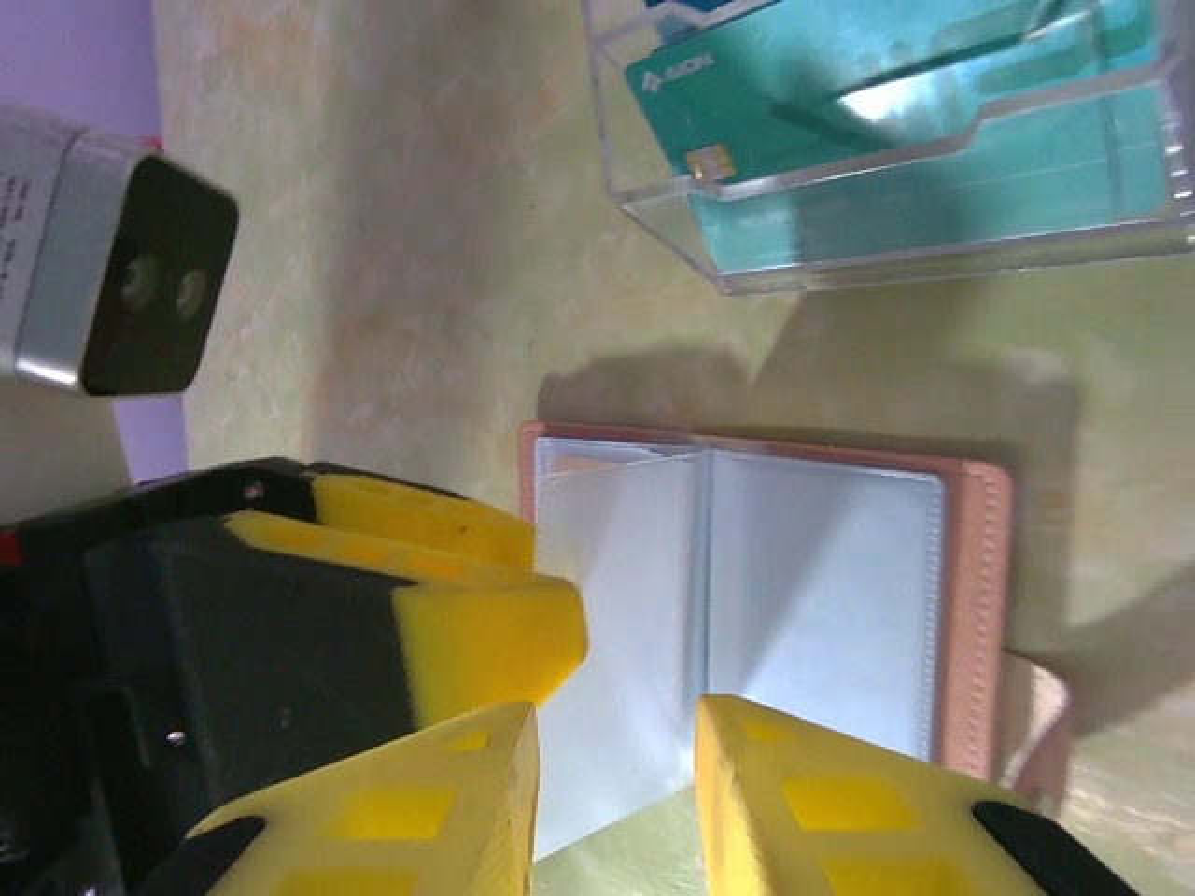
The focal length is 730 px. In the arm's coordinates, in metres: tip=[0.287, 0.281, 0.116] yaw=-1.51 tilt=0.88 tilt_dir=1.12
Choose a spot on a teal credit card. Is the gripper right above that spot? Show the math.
Teal credit card: at (798, 84)
Spot straight below the gripper: (924, 597)
Gap right in the image ≈ -0.011 m
Gap up in the image ≈ 0.104 m
Image right, in the arm's axes = (cos(yaw), sin(yaw)) = (cos(-1.51), sin(-1.51)) = (0.061, -0.998)
Image up, in the arm's axes = (-sin(yaw), cos(yaw)) = (0.998, 0.061)
Move = gap right * image right + gap up * image up = -0.011 * (0.061, -0.998) + 0.104 * (0.998, 0.061) = (0.103, 0.017) m
Goal = tip + move = (0.287, 0.281) + (0.103, 0.017) = (0.390, 0.298) m
Distance to move = sqrt(0.103^2 + 0.017^2) = 0.104 m
Lined up (within 0.02 m)? 0.104 >= 0.02, so no
